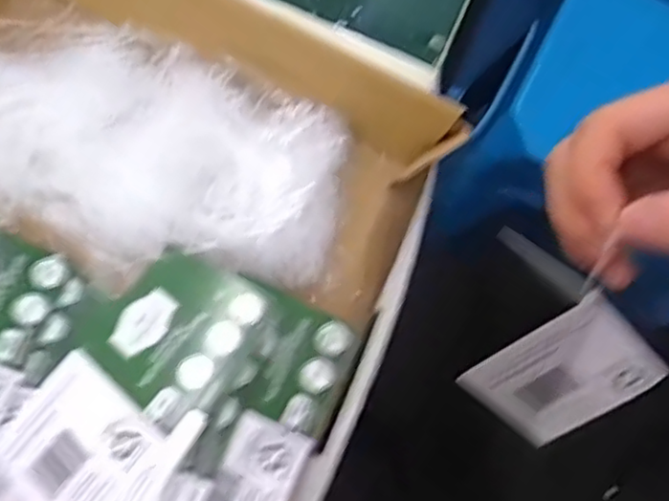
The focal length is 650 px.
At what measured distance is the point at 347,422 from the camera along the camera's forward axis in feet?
1.221

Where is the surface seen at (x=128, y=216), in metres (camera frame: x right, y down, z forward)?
(-0.106, -0.017, 0.324)

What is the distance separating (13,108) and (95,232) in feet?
0.251

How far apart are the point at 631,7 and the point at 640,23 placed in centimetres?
2.3

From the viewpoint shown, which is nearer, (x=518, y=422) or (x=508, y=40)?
(x=518, y=422)

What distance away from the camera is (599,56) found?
0.831 m

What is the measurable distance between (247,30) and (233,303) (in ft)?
0.489

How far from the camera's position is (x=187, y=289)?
1.046 feet

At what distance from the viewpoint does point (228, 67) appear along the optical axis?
36.7 cm

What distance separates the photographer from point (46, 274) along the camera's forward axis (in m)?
0.325

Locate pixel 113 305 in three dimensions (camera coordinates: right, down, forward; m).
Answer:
(-0.113, 0.028, 0.322)

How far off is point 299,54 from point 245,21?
0.034m

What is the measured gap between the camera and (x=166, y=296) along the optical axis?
1.049 ft

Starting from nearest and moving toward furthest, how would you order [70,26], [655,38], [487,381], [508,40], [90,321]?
[487,381] → [90,321] → [70,26] → [655,38] → [508,40]

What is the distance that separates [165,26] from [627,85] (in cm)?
66.4

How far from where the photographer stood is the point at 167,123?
33.9cm

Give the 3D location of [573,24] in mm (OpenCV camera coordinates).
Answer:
(291, -279, 825)

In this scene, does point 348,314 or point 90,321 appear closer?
point 90,321

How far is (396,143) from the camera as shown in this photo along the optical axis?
0.378 metres

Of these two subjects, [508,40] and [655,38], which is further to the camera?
[508,40]

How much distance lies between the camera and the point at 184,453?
290mm

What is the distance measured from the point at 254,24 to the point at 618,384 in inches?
9.83

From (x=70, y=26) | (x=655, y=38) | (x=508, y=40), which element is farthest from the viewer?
(x=508, y=40)
